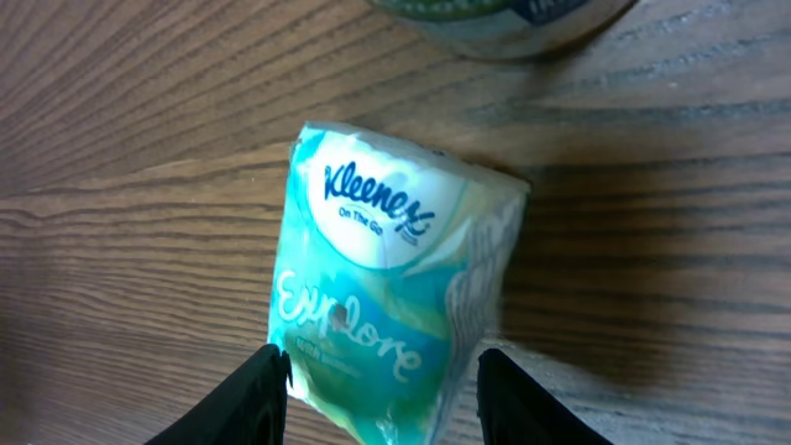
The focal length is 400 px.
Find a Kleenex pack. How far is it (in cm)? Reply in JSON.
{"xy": [402, 216], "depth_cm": 8.1}
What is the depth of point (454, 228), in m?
0.081
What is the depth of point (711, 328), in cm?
8.9
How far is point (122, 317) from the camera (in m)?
0.190
